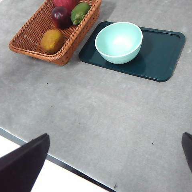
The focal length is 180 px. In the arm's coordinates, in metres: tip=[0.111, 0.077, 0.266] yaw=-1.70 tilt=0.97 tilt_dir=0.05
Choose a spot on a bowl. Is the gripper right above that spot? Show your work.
Bowl: pixel (118, 42)
Where the gripper would land: (148, 186)
Error right in the picture ≈ -0.048 m
Error up in the picture ≈ 0.352 m
Picture right, in the arm's axes = (cos(yaw), sin(yaw)) = (cos(-1.70), sin(-1.70)) = (-0.129, -0.992)
Picture up, in the arm's axes = (-sin(yaw), cos(yaw)) = (0.992, -0.129)
Move = error right × picture right + error up × picture up = -0.048 × (-0.129, -0.992) + 0.352 × (0.992, -0.129) = (0.355, 0.002) m
New position = tip + move = (0.111, 0.077) + (0.355, 0.002) = (0.466, 0.079) m
Distance to move = √(0.355² + 0.002²) = 0.355 m
Lined up (within 0.02 m)? 0.355 ≥ 0.02, so no
